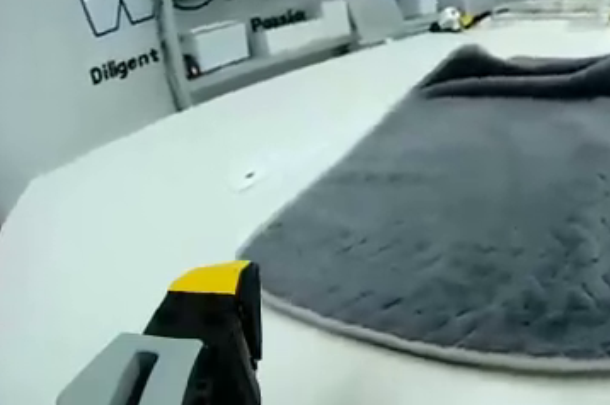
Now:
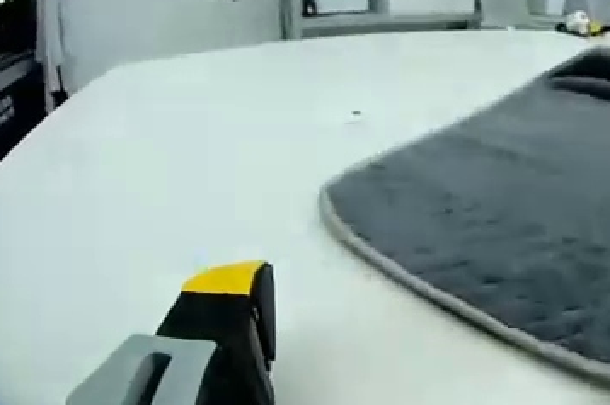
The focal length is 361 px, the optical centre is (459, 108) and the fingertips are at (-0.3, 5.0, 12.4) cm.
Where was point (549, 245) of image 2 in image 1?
[442, 256]
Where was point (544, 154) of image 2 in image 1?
[428, 167]
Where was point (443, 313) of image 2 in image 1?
[354, 343]
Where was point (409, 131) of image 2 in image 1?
[300, 181]
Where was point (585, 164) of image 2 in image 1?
[465, 168]
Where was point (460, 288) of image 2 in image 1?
[366, 317]
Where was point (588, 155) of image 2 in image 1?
[467, 158]
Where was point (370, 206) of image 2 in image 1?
[281, 263]
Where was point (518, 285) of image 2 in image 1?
[416, 301]
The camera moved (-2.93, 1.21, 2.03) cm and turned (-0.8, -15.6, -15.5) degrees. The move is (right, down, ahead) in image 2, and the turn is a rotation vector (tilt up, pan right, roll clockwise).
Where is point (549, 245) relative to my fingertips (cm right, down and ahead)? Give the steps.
Same point in image 1: (442, 256)
Lens distortion: too large to triangulate
Depth ≈ 17.7 cm
Right of the camera ≈ 4.8 cm
Down from the camera ≈ 7.3 cm
From the fingertips = (right, down, depth) - fingertips = (4.8, 7.3, 17.7) - (-0.3, 5.0, 12.4) = (5.1, 2.3, 5.3) cm
Would the fingertips close on that exact spot? no
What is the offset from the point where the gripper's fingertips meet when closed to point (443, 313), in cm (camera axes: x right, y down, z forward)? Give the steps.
Same point in image 1: (354, 343)
Lens distortion: too large to triangulate
Depth ≈ 13.8 cm
Right of the camera ≈ -0.7 cm
Down from the camera ≈ 8.9 cm
From the fingertips = (right, down, depth) - fingertips = (-0.7, 8.9, 13.8) - (-0.3, 5.0, 12.4) = (-0.4, 3.9, 1.4) cm
Would the fingertips close on that exact spot? no
